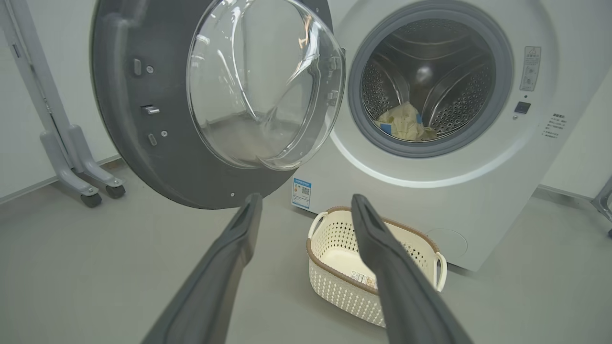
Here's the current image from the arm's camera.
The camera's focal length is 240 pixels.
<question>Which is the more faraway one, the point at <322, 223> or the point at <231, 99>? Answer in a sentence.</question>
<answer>In this photo, of the point at <322, 223> and the point at <231, 99>, the more distant one is the point at <322, 223>.</answer>
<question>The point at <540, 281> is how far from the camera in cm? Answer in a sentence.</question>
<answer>The point at <540, 281> sits 64.6 centimetres from the camera.</answer>
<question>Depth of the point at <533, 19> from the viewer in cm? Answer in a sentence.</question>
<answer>The image puts the point at <533, 19> at a depth of 38.1 centimetres.</answer>
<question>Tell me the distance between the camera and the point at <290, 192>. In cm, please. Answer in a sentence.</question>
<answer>Looking through the camera, the point at <290, 192> is about 95.0 centimetres away.</answer>
